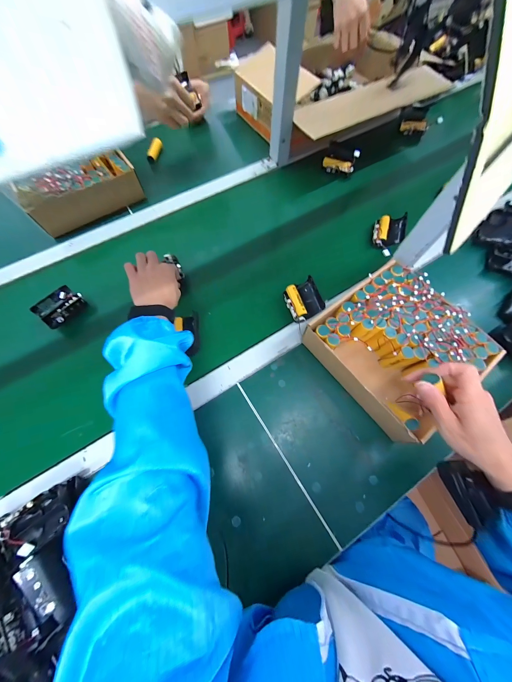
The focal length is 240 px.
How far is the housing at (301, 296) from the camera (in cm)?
47.8
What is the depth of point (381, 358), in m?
0.39
